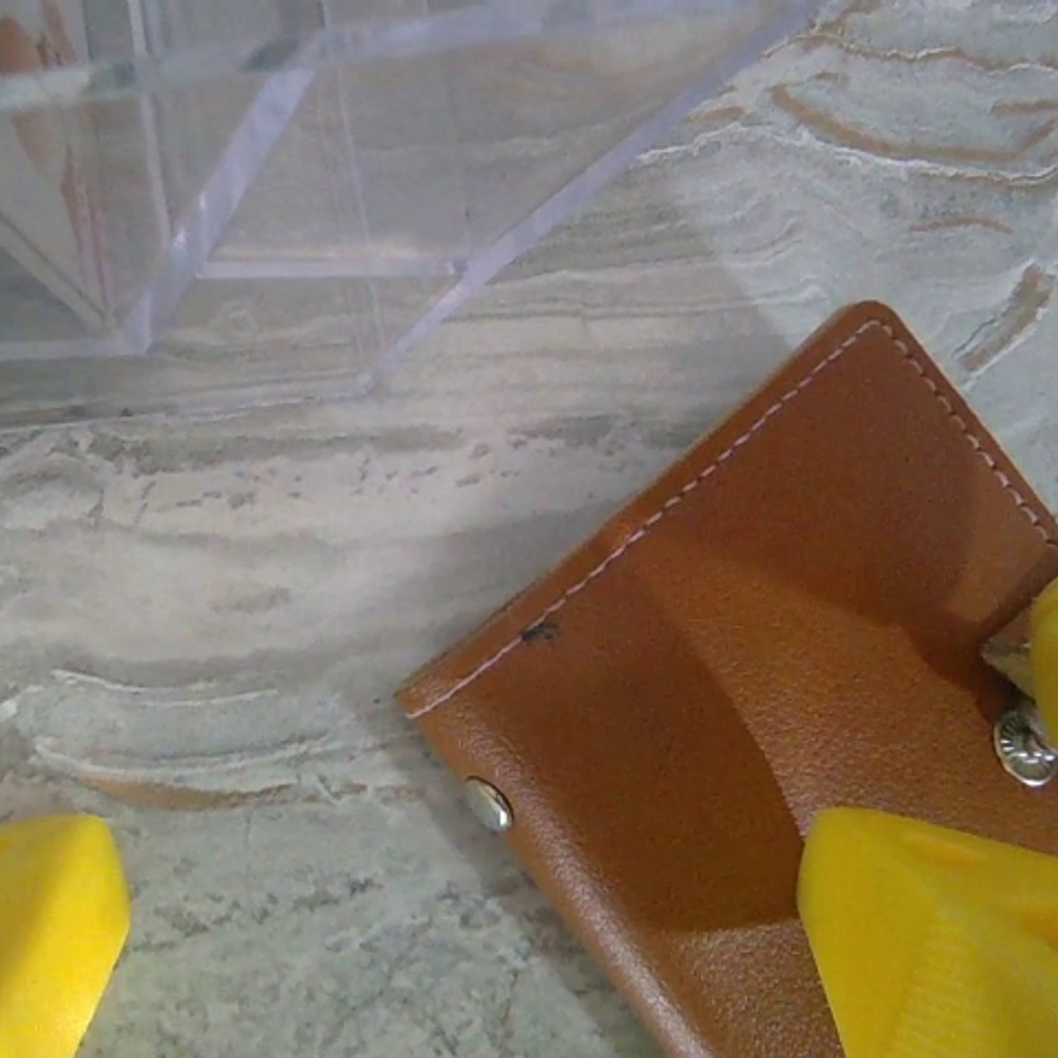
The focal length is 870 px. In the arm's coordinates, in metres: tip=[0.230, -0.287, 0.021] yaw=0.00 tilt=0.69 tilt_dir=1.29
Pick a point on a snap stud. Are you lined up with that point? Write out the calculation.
Snap stud: pixel (490, 805)
Where the gripper would land if lowered straight down: (436, 845)
Gap right in the image ≈ 0.004 m
Gap up in the image ≈ 0.006 m
Image right, in the arm's axes = (cos(yaw), sin(yaw)) = (cos(0.00), sin(0.00)) = (1.000, 0.000)
Image up, in the arm's axes = (-sin(yaw), cos(yaw)) = (0.000, 1.000)
Move = gap right × image right + gap up × image up = 0.004 × (1.000, 0.000) + 0.006 × (0.000, 1.000) = (0.004, 0.006) m
Target = tip + move = (0.230, -0.287) + (0.004, 0.006) = (0.234, -0.281) m
Length of the move = √(0.004² + 0.006²) = 0.007 m
Lined up (within 0.02 m)? 0.007 < 0.02, so yes
